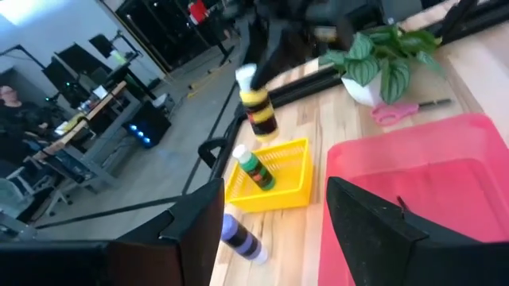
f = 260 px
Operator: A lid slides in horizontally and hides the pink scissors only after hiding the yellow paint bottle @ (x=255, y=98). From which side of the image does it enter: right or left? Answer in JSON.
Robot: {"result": "left"}
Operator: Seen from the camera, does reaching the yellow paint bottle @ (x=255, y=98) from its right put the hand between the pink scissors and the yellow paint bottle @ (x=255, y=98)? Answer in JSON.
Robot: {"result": "yes"}
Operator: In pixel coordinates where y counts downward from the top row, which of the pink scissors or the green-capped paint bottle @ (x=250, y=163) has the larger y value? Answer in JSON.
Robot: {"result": "the green-capped paint bottle"}
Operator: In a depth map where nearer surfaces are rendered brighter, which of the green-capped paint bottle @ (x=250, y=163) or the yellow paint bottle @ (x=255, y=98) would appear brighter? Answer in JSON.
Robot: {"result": "the yellow paint bottle"}
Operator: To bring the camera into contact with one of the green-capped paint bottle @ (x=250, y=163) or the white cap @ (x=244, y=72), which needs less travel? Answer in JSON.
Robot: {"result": "the white cap"}
